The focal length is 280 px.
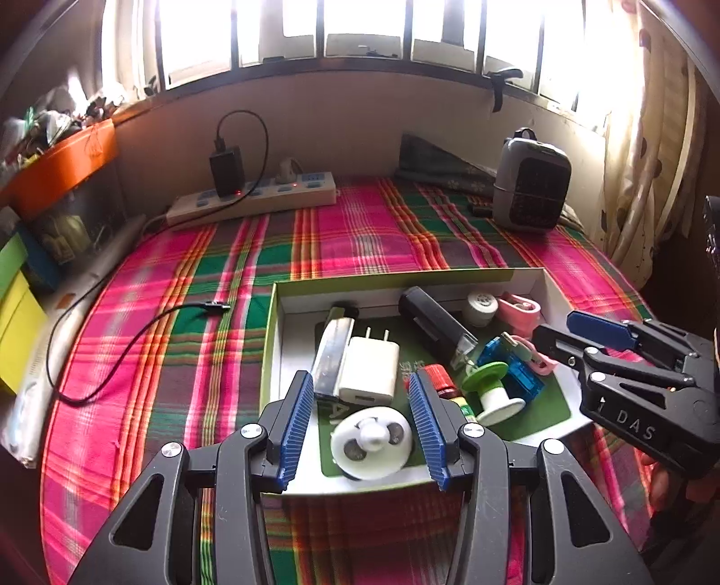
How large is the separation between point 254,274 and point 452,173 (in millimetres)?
361

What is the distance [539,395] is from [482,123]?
465 millimetres

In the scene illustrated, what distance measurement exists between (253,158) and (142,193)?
23.6cm

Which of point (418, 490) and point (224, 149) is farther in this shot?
point (224, 149)

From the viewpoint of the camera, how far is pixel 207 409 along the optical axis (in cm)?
16.3

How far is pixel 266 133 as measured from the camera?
36.6 centimetres

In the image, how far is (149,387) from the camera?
0.552ft

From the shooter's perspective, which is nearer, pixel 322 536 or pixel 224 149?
pixel 322 536

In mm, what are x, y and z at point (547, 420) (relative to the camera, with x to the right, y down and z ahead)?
(137, 83, 155)

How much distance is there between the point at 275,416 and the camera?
0.09 metres

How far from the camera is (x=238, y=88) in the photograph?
1.002 ft

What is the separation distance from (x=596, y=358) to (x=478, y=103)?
0.48 m

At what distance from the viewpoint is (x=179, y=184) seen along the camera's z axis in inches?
15.20

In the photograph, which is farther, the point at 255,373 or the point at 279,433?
the point at 255,373

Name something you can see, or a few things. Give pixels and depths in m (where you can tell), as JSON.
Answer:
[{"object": "shallow box", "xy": [531, 275], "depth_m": 0.223}, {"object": "plaid cloth", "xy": [351, 242], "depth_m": 0.286}, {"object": "white round gadget", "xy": [371, 441], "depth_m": 0.132}, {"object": "white charger", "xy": [369, 371], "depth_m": 0.164}, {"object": "black cable", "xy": [121, 357]}]

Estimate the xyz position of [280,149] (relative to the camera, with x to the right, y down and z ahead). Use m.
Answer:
(-0.131, -0.259, 0.392)

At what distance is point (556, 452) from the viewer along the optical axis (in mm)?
59

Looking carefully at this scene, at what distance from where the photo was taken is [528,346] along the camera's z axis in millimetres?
183
